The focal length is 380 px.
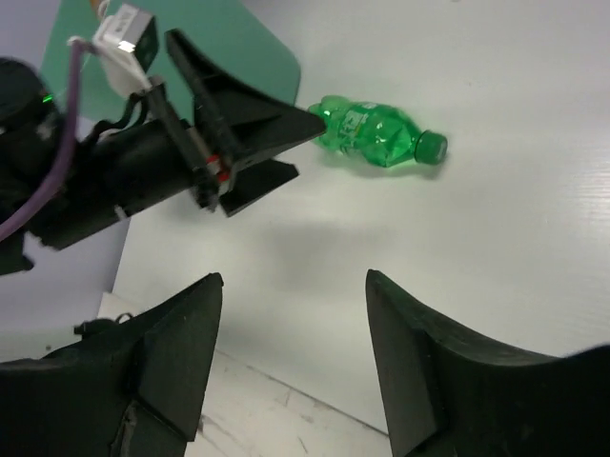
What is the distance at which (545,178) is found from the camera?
30.9cm

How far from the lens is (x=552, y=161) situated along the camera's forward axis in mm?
308

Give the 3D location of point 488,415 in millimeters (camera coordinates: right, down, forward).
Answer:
(27, 27, 54)

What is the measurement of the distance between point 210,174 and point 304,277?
230 mm

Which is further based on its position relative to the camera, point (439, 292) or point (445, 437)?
point (439, 292)

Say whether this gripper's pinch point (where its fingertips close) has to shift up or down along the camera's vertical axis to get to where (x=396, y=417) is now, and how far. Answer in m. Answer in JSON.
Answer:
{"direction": "down", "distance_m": 0.032}

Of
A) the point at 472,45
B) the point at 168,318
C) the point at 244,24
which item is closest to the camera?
the point at 168,318

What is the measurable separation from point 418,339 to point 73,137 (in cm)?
21.8

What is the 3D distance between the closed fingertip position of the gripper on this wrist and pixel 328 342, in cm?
28.1

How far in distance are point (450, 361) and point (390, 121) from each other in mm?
331

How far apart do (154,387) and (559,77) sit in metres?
0.381

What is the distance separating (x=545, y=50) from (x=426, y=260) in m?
0.214

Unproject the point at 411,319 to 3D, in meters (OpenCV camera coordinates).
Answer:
(0.026, 0.022, 0.094)

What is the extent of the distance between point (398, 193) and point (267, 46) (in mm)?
258

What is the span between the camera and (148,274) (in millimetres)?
691

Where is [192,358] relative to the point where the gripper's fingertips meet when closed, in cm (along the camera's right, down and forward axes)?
(-2.9, 1.9, -3.8)

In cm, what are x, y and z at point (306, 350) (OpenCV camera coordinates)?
(-0.1, 13.5, 42.6)

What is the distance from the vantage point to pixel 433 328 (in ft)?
0.287

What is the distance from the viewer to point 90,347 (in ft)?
0.260

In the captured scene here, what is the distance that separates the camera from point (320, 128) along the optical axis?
272 mm

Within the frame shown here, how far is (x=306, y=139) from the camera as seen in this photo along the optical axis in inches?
10.50

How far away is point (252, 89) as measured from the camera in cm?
25.6

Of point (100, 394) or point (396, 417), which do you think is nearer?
point (100, 394)

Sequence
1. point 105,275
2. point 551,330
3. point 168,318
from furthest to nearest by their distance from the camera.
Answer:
point 105,275 > point 551,330 > point 168,318

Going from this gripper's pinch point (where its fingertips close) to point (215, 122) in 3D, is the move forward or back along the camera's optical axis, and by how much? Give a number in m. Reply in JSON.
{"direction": "forward", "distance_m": 0.081}

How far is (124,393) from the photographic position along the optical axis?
7.2 cm

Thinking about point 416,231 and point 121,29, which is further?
point 416,231
